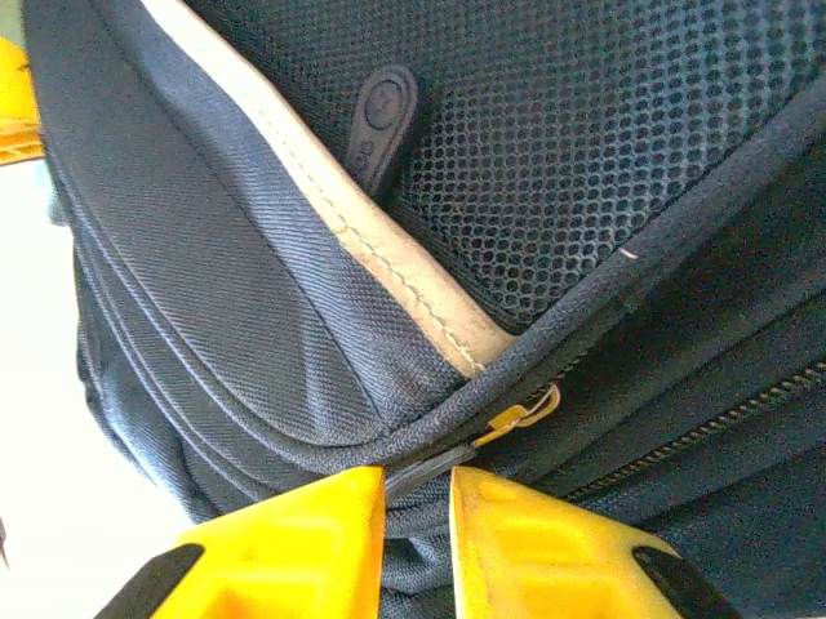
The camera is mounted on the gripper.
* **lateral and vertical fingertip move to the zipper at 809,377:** Right by 6.0 cm; up by 2.9 cm.
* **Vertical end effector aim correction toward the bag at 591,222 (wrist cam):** Up.
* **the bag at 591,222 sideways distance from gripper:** Right by 2.6 cm.
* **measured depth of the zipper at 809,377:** 7.6 cm.
